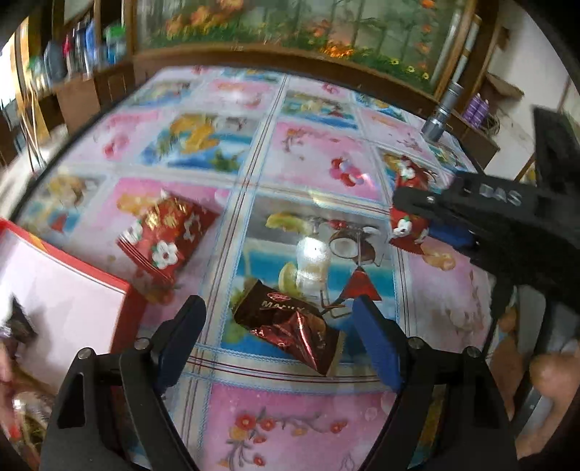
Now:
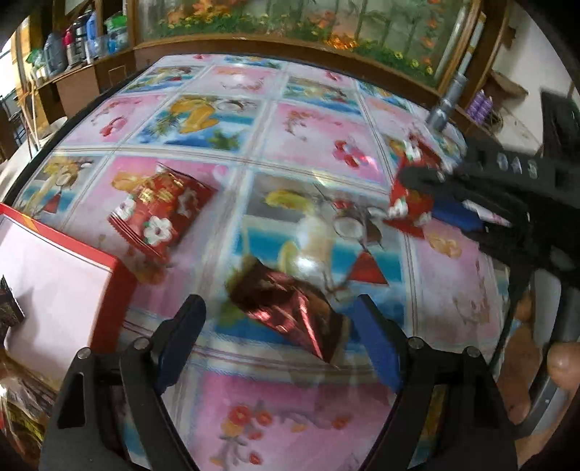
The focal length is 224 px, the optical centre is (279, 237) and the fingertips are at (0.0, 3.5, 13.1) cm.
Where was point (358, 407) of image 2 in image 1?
[353, 413]
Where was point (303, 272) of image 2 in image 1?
[302, 292]
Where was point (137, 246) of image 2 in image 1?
[146, 268]
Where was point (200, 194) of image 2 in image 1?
[203, 218]
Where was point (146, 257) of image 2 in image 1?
[155, 279]
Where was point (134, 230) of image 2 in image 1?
[143, 254]
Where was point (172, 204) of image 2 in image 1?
[177, 229]
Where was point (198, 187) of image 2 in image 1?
[201, 212]
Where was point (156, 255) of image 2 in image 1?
[164, 277]
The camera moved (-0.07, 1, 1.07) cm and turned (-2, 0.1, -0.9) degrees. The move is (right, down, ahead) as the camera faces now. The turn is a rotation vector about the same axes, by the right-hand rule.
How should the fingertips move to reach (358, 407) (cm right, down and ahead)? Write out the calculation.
Same point in image 1: (353, 413)
Lens distortion: noticeable, but triangulation still works here
Corrected for the turn = (353, 413) rotated by (2, -0.1, 0.9) degrees = (348, 402)
Disparity in x = 348 - 358 = -10 px
Pixels from centre = 348 - 279 = 69 px
Depth = (focal length × move right - pixels from centre × move ahead) / disparity = (224 × (-0.07) - 69 × 1.07) / (-10) = (-15.68 - 73.83) / (-10) = -89.51 / (-10) = 9.0 cm
Right of the camera ≈ 4.3 cm
Down from the camera ≈ 9.3 cm
From the fingertips = (right, down, depth) - fingertips = (4.3, 9.3, 9.0) - (0.0, 3.5, 13.1) = (4.3, 5.8, -4.1) cm
Is that point where the fingertips would close? no
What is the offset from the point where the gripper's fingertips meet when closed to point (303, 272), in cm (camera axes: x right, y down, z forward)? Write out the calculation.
Same point in image 1: (302, 292)
Lens distortion: too large to triangulate
Estimated depth ≈ 13.9 cm
Right of the camera = (x - centre x) × depth / focal length = (303 - 279) × 13.9 / 224 = 1.5 cm
Down from the camera = (y - centre y) × depth / focal length = (272 - 237) × 13.9 / 224 = 2.2 cm
From the fingertips = (right, down, depth) - fingertips = (1.5, 2.2, 13.9) - (0.0, 3.5, 13.1) = (1.5, -1.3, 0.8) cm
Is that point where the fingertips would close? maybe
